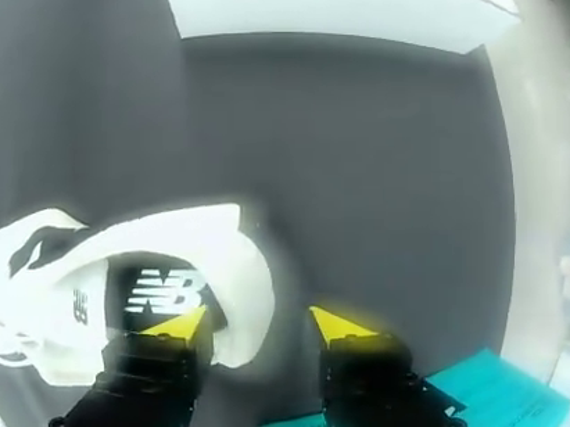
(1) How much greater is the camera distance to the spot at pixel 504,143 than to the dark insole @ 154,284? Report lengths in m.
Solution: roughly 0.086 m
(2) Between the spot at pixel 405,189 and the dark insole @ 154,284, how far is it? Report lengths in m.
Solution: roughly 0.210 m
(3) Can you tell if the spot at pixel 407,197 is more than 0.4 m away from the camera? Reply YES or NO.
Solution: NO
(4) Which sits further from the lens, the spot at pixel 111,208 or the spot at pixel 405,189?
Solution: the spot at pixel 405,189
(5) distance camera the spot at pixel 89,82
Report lengths in m.
Solution: roughly 0.188 m
